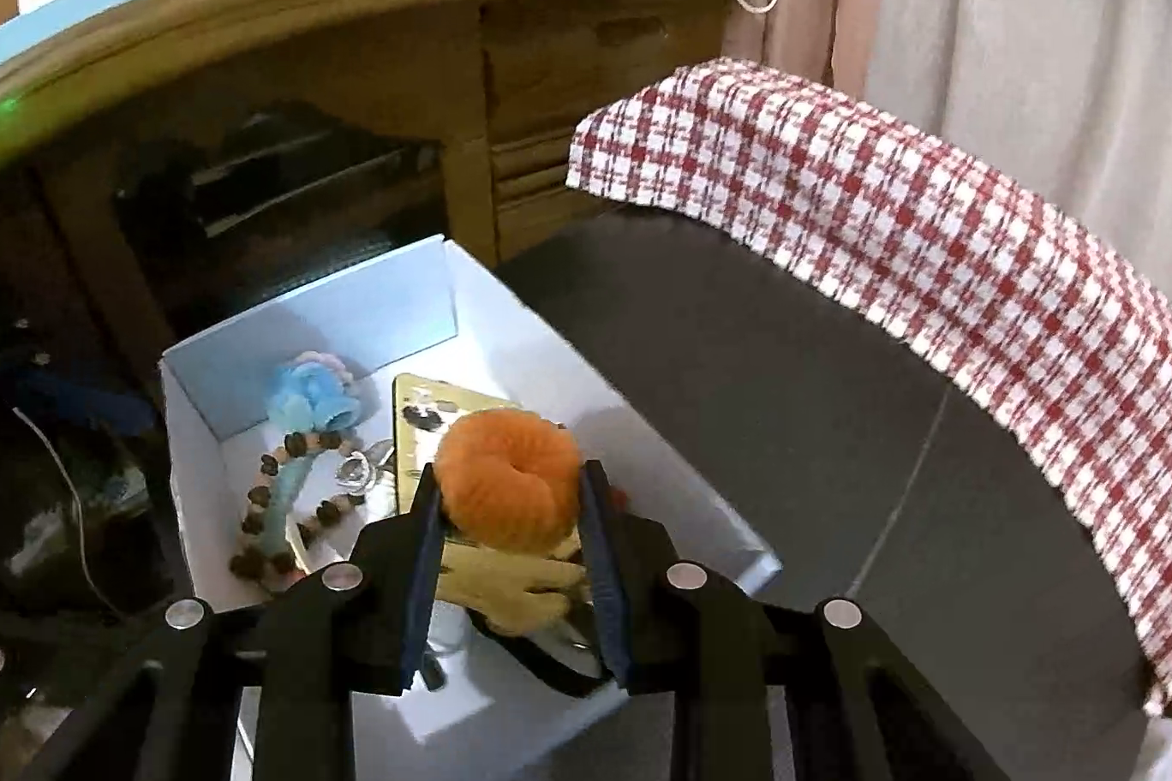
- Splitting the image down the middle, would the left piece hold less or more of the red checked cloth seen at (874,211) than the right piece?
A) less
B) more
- A) less
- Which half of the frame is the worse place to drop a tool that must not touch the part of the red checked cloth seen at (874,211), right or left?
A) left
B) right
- B) right
